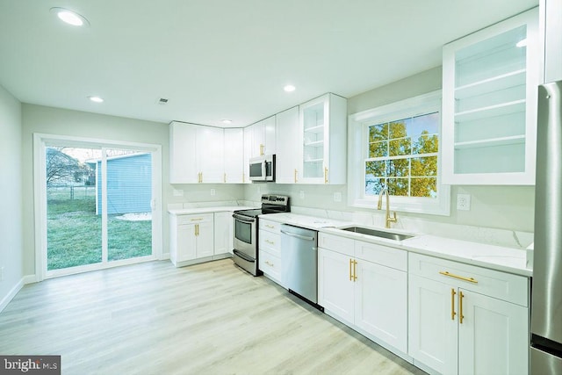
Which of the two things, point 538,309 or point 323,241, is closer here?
point 538,309

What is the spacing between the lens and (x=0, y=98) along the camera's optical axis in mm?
2723

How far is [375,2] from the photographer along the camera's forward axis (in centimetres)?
153

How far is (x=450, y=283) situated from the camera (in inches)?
64.9

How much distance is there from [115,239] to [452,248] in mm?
4787

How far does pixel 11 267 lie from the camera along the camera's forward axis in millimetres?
3059

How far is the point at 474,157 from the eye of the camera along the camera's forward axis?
202 cm

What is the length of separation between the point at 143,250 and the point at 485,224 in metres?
4.92

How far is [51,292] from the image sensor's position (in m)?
3.19

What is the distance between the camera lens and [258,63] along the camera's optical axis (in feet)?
7.56

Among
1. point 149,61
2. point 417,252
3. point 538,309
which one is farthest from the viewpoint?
point 149,61

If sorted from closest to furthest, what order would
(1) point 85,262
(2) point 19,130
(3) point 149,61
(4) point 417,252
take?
(4) point 417,252 → (3) point 149,61 → (2) point 19,130 → (1) point 85,262

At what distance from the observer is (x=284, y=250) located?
3.16m

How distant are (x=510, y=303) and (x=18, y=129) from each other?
540cm

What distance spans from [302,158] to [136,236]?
3.31m

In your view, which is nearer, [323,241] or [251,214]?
[323,241]

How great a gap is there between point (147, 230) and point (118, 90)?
8.39 ft

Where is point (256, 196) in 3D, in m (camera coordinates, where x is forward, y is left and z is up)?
(5.03, 0.49, -0.18)

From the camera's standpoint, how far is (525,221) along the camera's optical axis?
5.94 ft

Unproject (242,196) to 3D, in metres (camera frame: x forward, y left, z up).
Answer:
(5.49, 0.85, -0.20)

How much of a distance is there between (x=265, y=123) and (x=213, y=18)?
2.52m

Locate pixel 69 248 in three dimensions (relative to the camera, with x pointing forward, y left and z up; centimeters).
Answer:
(388, 334, -97)

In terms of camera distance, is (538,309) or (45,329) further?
(45,329)
